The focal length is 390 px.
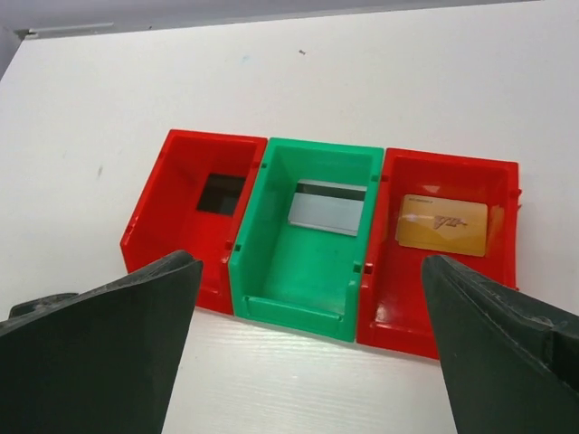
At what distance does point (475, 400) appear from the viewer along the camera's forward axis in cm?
9.8

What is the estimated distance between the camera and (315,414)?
1.198 ft

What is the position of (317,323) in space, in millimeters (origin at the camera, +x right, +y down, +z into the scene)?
(27, 99, 361)

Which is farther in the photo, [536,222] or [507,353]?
[536,222]

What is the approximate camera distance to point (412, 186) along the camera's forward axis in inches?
15.75

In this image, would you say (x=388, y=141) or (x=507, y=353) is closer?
(x=507, y=353)

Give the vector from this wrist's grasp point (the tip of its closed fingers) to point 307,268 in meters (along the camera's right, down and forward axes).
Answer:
(0.012, 0.038, 0.271)

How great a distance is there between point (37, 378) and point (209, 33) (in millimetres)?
655

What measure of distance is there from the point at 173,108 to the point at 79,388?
55.1 centimetres

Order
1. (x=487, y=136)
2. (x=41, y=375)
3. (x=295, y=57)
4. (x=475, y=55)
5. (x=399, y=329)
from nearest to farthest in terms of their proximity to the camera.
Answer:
(x=41, y=375) → (x=399, y=329) → (x=487, y=136) → (x=475, y=55) → (x=295, y=57)

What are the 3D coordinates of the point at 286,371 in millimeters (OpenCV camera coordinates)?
(-3, 153, 387)

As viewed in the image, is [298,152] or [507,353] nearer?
[507,353]

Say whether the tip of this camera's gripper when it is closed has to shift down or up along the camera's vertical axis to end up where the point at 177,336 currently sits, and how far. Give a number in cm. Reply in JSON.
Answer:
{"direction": "down", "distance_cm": 2.2}

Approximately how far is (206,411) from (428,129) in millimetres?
395

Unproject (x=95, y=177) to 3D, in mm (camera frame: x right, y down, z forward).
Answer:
(-268, -55, 557)

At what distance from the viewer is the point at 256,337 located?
16.12 inches

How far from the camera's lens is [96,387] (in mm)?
84

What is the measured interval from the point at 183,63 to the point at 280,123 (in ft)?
0.701

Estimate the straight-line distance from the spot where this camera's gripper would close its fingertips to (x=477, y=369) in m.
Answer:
0.070

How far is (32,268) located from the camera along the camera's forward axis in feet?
1.697

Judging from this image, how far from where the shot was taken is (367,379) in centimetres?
36.6

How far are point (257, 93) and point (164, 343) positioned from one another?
0.481 meters

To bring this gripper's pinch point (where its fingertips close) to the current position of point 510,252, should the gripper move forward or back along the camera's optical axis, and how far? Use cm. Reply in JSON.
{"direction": "forward", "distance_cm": 16.6}

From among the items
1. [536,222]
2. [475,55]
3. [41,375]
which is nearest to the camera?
[41,375]

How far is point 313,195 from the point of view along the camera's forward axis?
0.441 metres

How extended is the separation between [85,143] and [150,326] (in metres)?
0.565

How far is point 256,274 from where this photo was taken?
400mm
